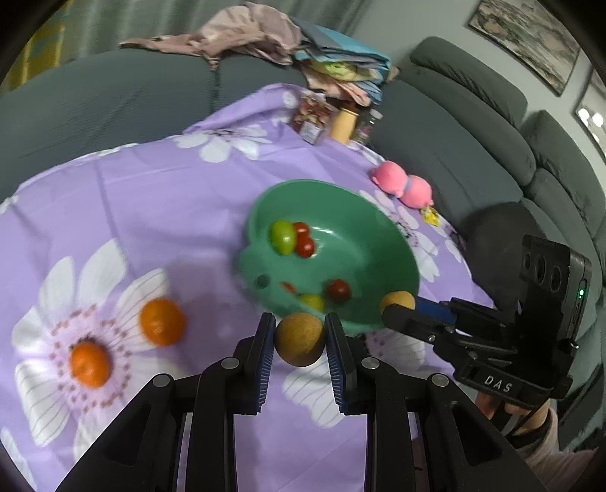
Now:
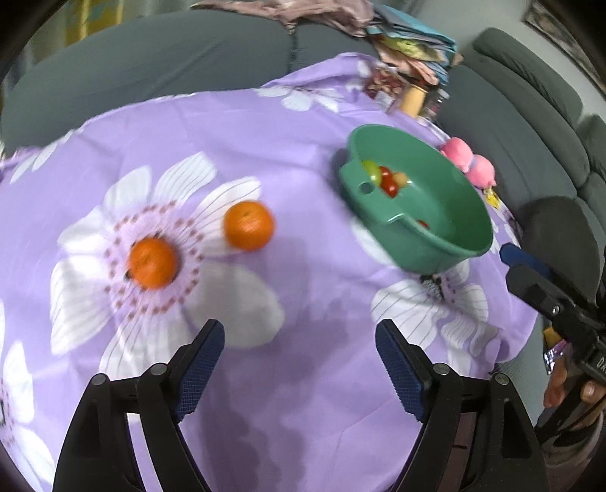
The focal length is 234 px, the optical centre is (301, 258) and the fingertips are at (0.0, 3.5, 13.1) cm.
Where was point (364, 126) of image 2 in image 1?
[272, 188]
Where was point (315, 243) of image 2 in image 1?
[225, 331]
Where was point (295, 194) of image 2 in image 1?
[203, 279]
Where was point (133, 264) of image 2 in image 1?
[74, 370]
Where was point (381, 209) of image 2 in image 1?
[278, 300]
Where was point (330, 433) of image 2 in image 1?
out of view
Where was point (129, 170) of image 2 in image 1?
[56, 260]
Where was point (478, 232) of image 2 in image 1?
[403, 274]
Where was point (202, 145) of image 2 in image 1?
[117, 226]
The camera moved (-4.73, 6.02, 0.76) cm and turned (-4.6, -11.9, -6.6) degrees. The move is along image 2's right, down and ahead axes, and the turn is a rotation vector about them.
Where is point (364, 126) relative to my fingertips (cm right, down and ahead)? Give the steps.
In image 1: (272, 188)
Lens distortion: too large to triangulate
Depth ≈ 24.2 cm
Right of the camera ≈ 7.5 cm
Down from the camera ≈ -16.0 cm
Offset = (right, down, depth) − fingertips = (7.5, -16.0, 24.2) − (0.0, 3.5, 13.1) = (7.5, -19.5, 11.1) cm
Between the fingers? no
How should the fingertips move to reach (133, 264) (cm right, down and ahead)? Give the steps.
In image 1: (74, 370)
Lens distortion: too large to triangulate
Depth ≈ 14.7 cm
Right of the camera ≈ -13.0 cm
Down from the camera ≈ 0.4 cm
Offset = (right, down, depth) − fingertips = (-13.0, 0.4, 14.7) − (0.0, 3.5, 13.1) = (-13.0, -3.1, 1.6) cm
Between the fingers? no
